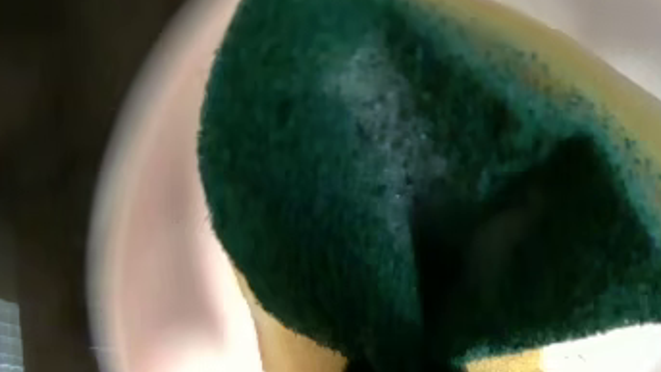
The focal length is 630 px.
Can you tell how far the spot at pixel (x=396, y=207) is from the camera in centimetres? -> ~8.2cm.
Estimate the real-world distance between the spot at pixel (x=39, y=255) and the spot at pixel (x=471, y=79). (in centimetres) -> ~11.1cm.
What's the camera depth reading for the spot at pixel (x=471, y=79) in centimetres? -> ~8.0cm.
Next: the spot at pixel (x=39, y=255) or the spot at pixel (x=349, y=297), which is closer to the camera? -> The spot at pixel (x=349, y=297).
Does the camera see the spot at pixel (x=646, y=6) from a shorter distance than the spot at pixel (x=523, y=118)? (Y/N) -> N.
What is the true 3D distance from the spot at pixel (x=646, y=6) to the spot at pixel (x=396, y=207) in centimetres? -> ~12.3cm.
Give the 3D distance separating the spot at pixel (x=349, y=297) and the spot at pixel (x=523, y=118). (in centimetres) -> ~3.2cm.
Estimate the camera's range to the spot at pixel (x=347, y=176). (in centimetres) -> ~8.2cm.
